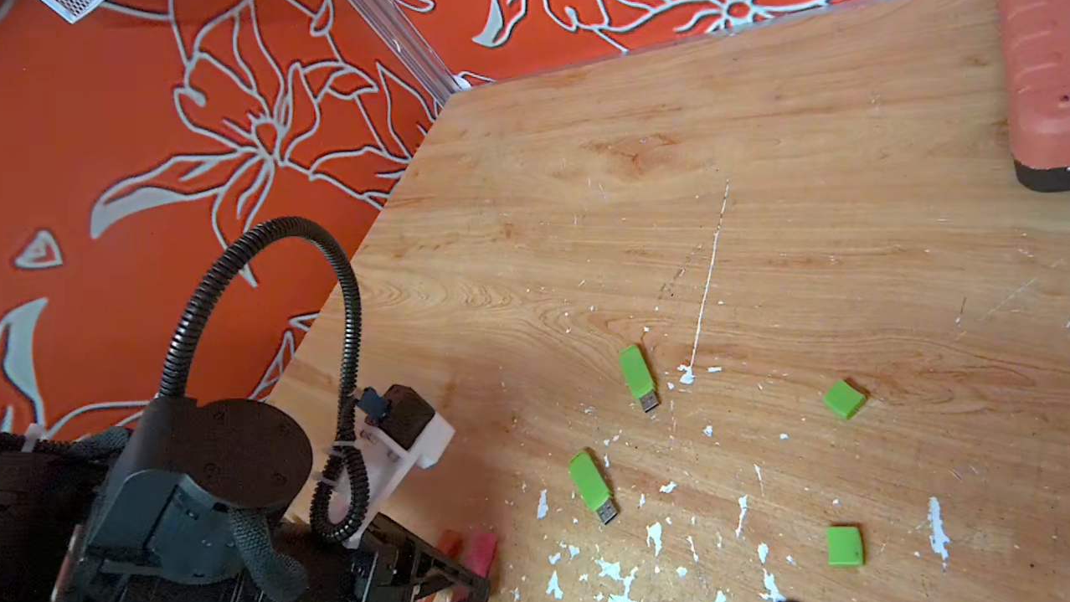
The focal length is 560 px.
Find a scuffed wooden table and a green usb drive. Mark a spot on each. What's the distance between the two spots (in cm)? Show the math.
Scuffed wooden table: pixel (945, 240), depth: about 36.1 cm
Green usb drive: pixel (638, 377), depth: about 42.2 cm
Gap in the image plane: about 21.3 cm
Depth gap = 42.2 - 36.1 = 6.1 cm
Straight-line distance = sqrt(gap in the image plane^2 + depth gap^2) = sqrt(21.3^2 + 6.1^2) = 22.2 cm
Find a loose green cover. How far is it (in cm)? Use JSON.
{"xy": [845, 400], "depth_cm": 33.8}
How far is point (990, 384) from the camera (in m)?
0.308
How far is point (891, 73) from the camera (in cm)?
45.1
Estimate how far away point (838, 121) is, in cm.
45.5
